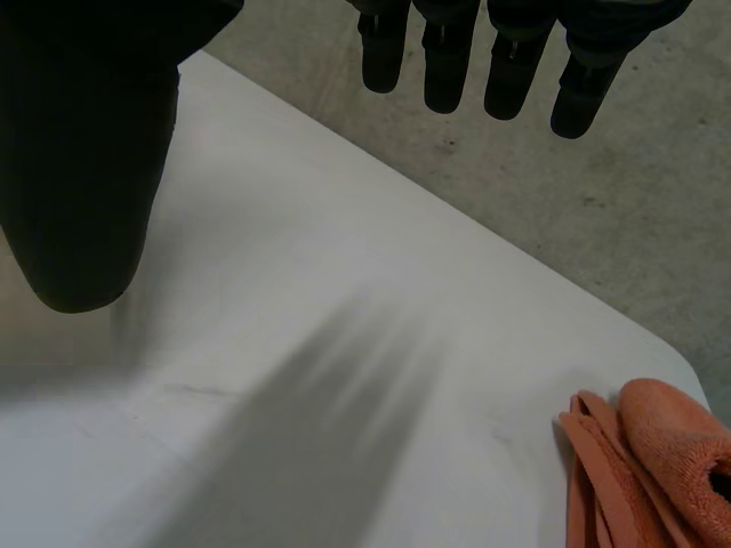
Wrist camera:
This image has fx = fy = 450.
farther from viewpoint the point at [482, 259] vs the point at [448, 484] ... The point at [482, 259]
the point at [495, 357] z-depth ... 40cm
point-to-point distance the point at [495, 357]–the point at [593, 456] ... 11cm
